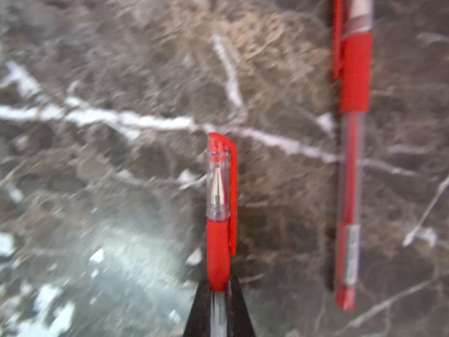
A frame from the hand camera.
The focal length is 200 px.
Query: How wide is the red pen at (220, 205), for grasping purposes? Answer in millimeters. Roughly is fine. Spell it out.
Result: fifteen millimetres
